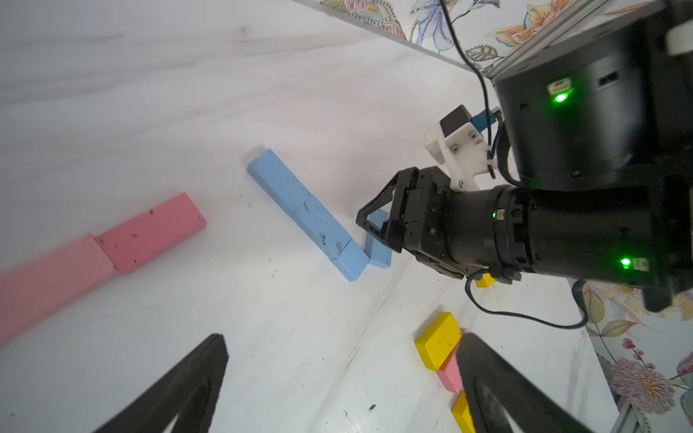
If you nudge a selection box from the pink block at 148,235 to the light blue block at 352,260 on this image using arrow keys, do you press left or right? Answer in JSON. Answer: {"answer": "right"}
Suppose the pink block at 148,235 is rotated so it points at the light blue block at 352,260. Does it then point left or right in the camera's view? Answer in JSON. Answer: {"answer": "right"}
If you ran a tape measure from the lens to each object, which of the pink block at 148,235 or the yellow block at 436,343 would give the larger reading? Answer in JSON. Answer: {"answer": "the yellow block"}
